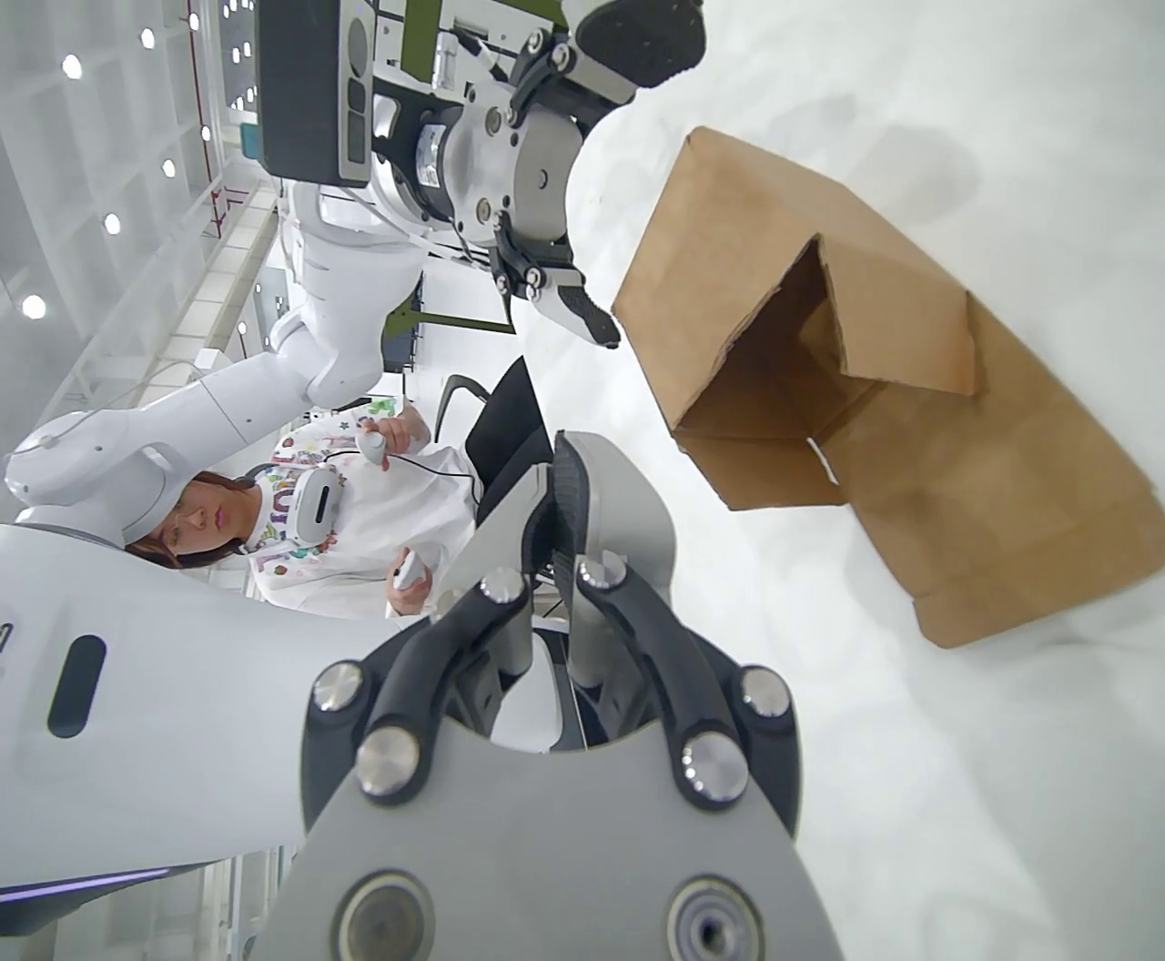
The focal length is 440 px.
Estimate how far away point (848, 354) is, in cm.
11.2
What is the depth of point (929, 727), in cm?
15.0
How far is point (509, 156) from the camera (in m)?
0.20
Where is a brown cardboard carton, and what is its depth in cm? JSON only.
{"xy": [778, 315], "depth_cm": 20.4}
